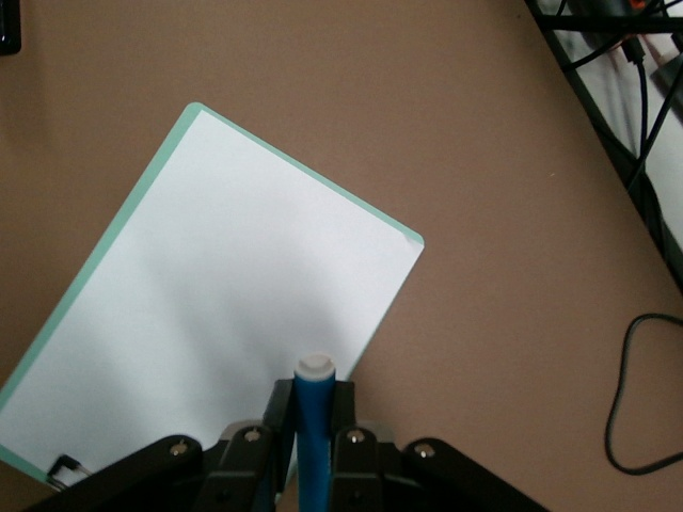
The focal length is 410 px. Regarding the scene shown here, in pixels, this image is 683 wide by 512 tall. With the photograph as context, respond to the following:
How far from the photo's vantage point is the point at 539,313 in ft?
1.111

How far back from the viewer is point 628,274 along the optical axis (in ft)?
1.132

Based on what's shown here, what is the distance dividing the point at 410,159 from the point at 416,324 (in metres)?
0.135

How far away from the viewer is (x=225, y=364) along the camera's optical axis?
12.62 inches

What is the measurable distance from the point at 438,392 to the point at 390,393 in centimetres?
3.9

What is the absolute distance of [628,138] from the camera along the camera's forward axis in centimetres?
36.0

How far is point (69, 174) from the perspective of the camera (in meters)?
0.325

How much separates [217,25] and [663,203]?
0.412m

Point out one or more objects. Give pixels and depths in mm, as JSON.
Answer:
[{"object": "marker", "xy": [316, 412], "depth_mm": 150}]

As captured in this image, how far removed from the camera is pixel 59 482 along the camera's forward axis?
0.305 m

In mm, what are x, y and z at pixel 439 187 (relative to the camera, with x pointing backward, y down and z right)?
(-340, -58, 78)

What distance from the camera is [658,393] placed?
0.340 meters

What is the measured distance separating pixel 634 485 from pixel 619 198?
0.237 meters

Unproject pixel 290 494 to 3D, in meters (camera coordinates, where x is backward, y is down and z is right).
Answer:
(-0.319, 0.184, -0.041)

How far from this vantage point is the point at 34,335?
31.6 cm
